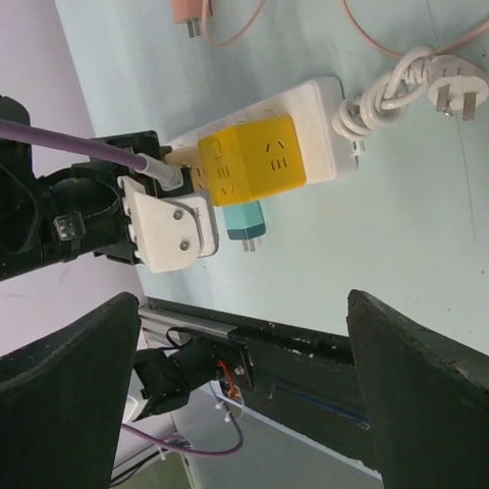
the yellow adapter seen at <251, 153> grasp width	0.057 metres.
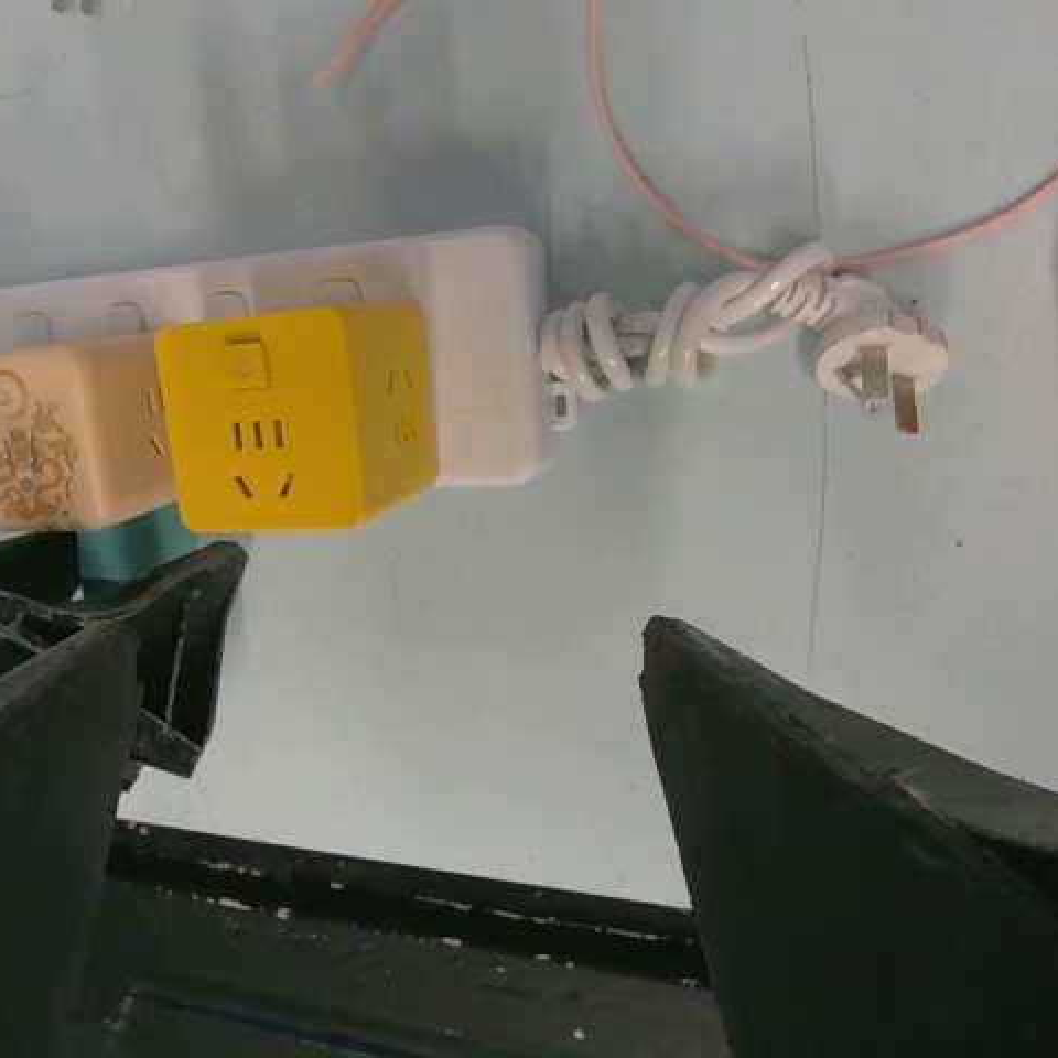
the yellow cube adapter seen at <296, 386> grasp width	0.078 metres.
